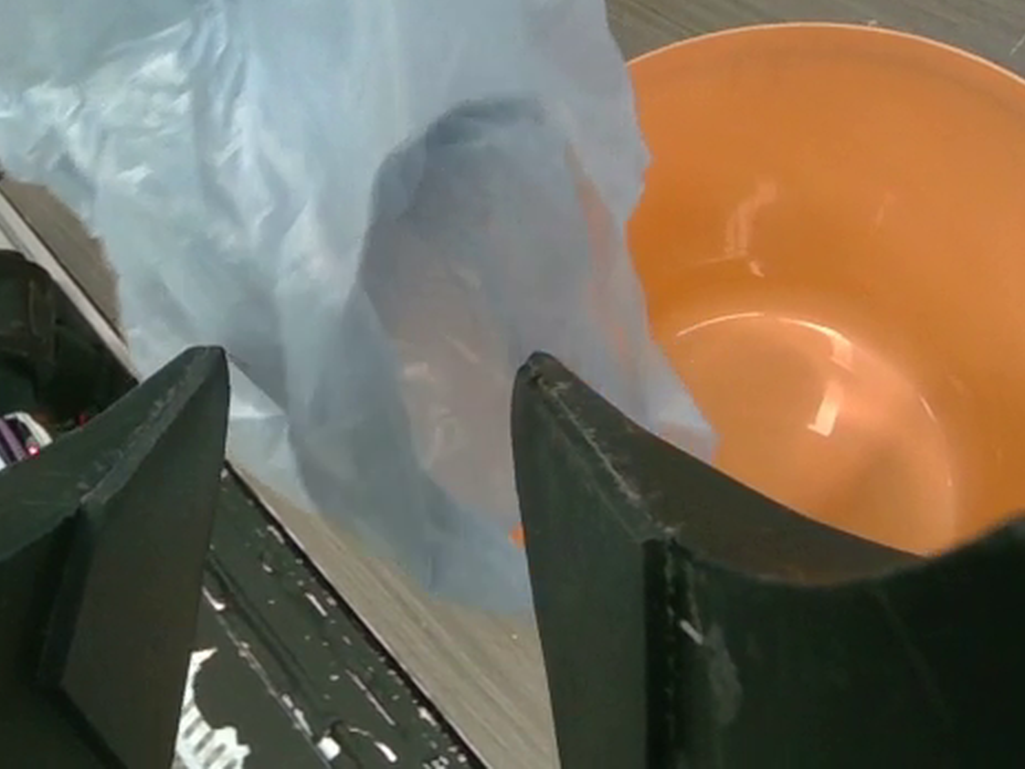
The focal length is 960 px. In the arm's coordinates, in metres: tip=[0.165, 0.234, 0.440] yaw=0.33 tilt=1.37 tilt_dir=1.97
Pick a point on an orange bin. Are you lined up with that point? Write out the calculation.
Orange bin: pixel (928, 314)
Going straight down, the gripper lands at: (625, 641)
Error right in the image ≈ 0.170 m
Error up in the image ≈ 0.136 m
Image right, in the arm's axes = (cos(yaw), sin(yaw)) = (cos(0.33), sin(0.33)) = (0.946, 0.324)
Image up, in the arm's axes = (-sin(yaw), cos(yaw)) = (-0.324, 0.946)
Move = error right * image right + error up * image up = 0.170 * (0.946, 0.324) + 0.136 * (-0.324, 0.946) = (0.117, 0.184) m
Target = tip + move = (0.165, 0.234) + (0.117, 0.184) = (0.282, 0.418) m
Length of the move = sqrt(0.117^2 + 0.184^2) = 0.218 m
Lined up (within 0.02 m)? 0.218 >= 0.02, so no
